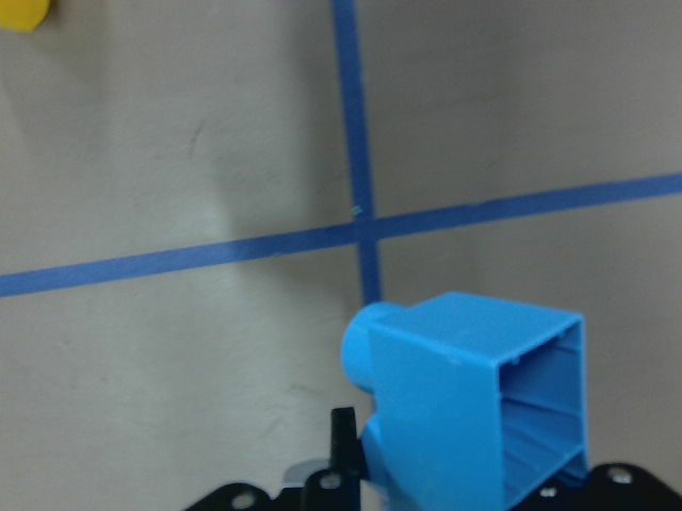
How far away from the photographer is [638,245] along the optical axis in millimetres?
270

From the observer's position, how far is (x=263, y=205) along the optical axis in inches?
9.96

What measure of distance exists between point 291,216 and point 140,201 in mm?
76

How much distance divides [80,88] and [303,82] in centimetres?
10.7

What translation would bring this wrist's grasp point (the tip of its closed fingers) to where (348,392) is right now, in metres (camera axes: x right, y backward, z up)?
(-0.010, -0.116, -0.018)

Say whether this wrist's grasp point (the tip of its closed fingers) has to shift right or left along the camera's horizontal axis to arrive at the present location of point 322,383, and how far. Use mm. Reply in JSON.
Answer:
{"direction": "left", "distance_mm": 24}

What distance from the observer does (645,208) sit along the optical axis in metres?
0.265

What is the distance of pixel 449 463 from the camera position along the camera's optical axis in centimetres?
11.0

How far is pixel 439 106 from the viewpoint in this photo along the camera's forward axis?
24.8 centimetres

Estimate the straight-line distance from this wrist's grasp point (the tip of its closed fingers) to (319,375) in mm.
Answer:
117

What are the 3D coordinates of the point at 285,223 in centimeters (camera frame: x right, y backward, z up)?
(-3.0, -25.5, 1.8)

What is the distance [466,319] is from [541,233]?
164 mm

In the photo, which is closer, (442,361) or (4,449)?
(442,361)

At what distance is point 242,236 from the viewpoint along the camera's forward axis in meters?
0.256

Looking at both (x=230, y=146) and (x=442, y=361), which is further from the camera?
(x=230, y=146)

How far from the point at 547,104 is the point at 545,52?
0.083ft

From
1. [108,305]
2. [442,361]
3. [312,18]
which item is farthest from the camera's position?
[108,305]

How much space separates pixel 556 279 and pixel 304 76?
17.2 cm

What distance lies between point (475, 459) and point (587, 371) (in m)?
0.213

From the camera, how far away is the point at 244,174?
24.9 cm

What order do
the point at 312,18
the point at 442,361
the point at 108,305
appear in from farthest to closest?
the point at 108,305
the point at 312,18
the point at 442,361

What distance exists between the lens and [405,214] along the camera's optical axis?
25.8 centimetres

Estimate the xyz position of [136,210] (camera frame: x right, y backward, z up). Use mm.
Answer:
(-104, -250, 24)

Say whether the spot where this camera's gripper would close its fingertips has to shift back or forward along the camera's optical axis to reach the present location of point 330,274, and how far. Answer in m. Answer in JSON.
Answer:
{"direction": "forward", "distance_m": 0.102}

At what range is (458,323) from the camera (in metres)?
0.120

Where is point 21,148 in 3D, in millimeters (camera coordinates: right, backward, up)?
(-157, -240, 53)
